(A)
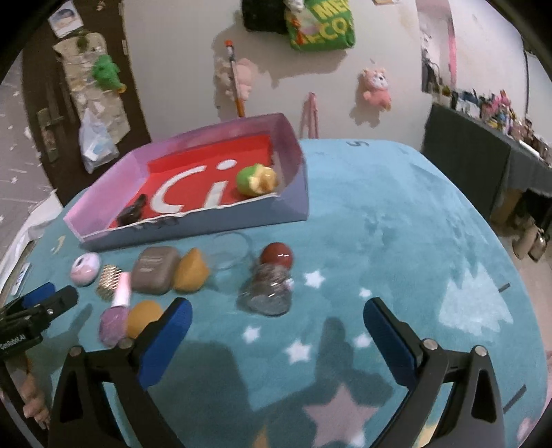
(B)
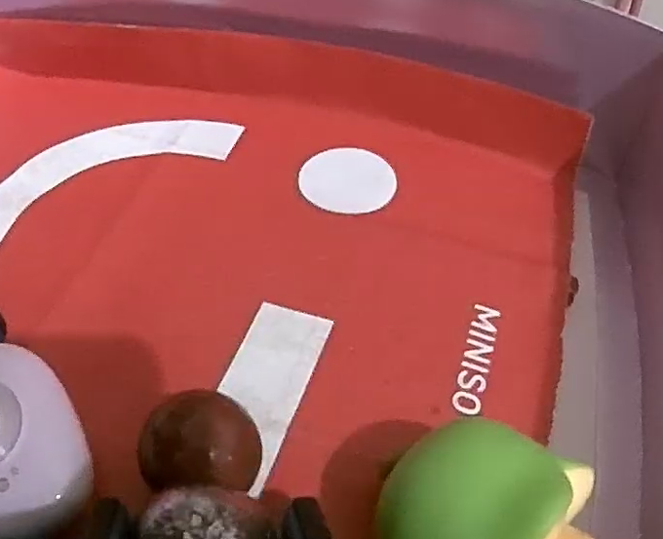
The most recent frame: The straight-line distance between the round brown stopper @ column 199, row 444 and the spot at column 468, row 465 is 2.0 inches.
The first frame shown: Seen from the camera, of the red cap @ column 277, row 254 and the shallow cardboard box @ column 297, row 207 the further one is the shallow cardboard box.
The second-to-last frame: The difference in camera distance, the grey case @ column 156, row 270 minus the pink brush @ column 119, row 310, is 1.2 inches.
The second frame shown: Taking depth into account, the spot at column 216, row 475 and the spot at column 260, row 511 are 0.5 inches apart.
